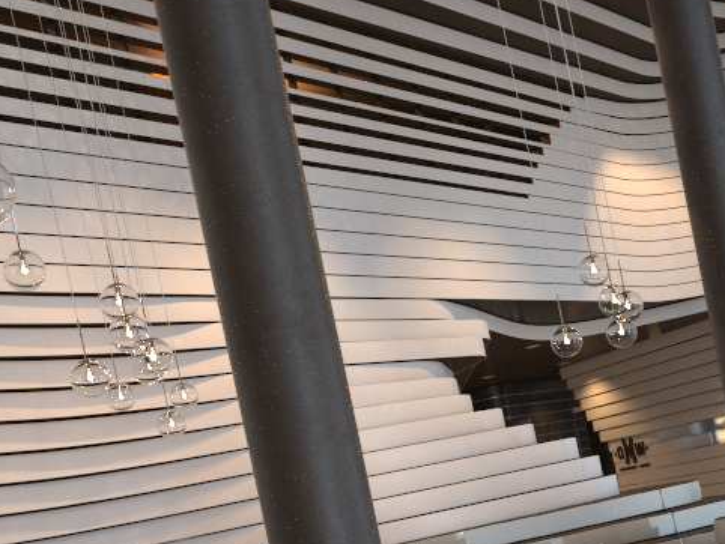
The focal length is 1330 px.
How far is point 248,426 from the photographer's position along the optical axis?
4.45 meters

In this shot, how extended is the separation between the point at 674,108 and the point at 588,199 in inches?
253

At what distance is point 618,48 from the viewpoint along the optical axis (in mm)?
15117

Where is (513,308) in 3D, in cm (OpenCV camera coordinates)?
(153, 36, 1358)

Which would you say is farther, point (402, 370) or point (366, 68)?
point (366, 68)

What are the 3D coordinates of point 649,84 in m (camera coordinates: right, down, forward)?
(3.36, -2.17, 15.98)

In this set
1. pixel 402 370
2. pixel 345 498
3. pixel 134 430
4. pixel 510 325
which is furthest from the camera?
pixel 510 325

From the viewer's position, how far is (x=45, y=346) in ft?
27.5

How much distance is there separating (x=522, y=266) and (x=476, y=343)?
1513 millimetres

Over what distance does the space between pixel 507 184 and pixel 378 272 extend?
2.66 metres

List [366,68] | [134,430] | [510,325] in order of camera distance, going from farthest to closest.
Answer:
[510,325] → [366,68] → [134,430]

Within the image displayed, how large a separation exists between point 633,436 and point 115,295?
14378 mm

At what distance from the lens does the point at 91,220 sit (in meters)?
8.80

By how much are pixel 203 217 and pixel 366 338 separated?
628 centimetres

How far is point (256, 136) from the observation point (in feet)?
14.9

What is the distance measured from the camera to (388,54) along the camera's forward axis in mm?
12247

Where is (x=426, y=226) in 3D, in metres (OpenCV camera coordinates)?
(0.57, -0.39, 11.93)

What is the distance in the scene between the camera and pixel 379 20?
12.0m

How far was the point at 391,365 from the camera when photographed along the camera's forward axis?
10.9 m

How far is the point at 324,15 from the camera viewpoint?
11526 mm

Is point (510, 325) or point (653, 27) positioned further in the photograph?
point (510, 325)

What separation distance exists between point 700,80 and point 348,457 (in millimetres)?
4687

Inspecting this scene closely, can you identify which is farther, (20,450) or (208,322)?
(208,322)
